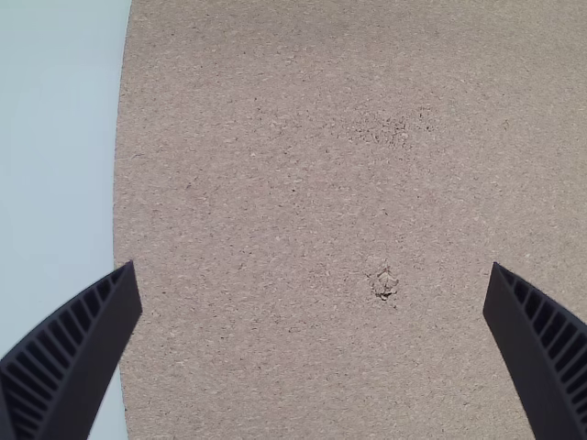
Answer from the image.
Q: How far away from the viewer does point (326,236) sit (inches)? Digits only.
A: 8.7
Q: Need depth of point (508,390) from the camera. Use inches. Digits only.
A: 8.7
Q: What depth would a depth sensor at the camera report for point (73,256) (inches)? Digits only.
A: 8.3
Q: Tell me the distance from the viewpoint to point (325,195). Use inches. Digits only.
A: 8.8
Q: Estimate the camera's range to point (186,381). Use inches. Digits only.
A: 8.2
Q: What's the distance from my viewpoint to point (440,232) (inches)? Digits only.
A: 8.9
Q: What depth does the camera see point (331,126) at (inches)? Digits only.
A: 9.0
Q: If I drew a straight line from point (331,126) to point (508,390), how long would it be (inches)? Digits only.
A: 6.1
